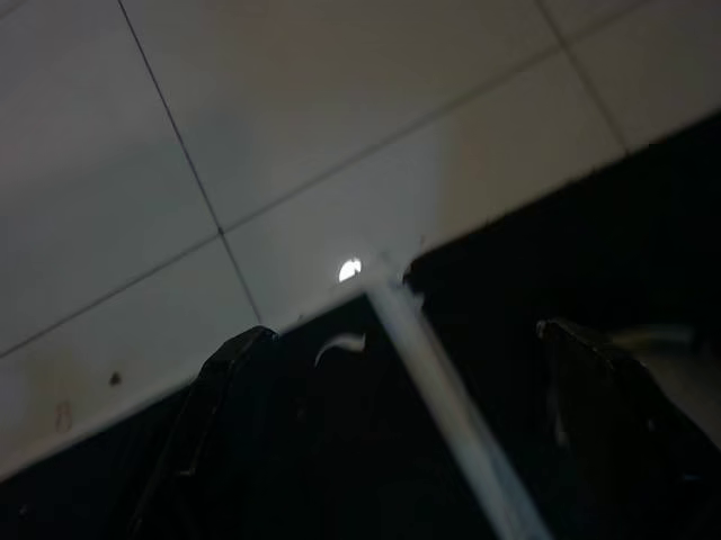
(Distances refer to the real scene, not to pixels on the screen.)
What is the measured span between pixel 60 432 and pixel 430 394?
63.0 centimetres

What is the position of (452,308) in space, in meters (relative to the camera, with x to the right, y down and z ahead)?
(0.124, 0.057, 0.651)

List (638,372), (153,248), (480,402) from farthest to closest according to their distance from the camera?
1. (153,248)
2. (480,402)
3. (638,372)

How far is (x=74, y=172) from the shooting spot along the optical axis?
839 millimetres

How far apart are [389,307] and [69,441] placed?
0.58m

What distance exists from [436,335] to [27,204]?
2.572 feet

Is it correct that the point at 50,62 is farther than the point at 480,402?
Yes

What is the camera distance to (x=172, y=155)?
80.6cm

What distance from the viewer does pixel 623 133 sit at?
0.65m

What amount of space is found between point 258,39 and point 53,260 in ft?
1.78

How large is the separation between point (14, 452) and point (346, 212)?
27.62 inches

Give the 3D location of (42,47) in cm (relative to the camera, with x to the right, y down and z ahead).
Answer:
(-61.5, -42.2, 87.1)

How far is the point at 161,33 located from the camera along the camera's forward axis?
0.84m

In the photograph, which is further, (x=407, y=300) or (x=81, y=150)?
(x=81, y=150)

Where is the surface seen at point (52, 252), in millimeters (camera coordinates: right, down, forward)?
(-567, -29, 827)

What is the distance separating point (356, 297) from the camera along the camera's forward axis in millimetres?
685

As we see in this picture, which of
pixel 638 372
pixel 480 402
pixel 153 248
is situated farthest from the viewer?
pixel 153 248

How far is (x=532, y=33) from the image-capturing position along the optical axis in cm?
70.2

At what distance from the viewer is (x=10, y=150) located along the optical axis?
863 millimetres

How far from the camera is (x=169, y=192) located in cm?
79.7

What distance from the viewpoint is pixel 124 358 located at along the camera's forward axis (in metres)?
0.77

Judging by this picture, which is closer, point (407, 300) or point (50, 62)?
point (407, 300)

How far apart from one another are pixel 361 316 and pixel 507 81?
16.61 inches
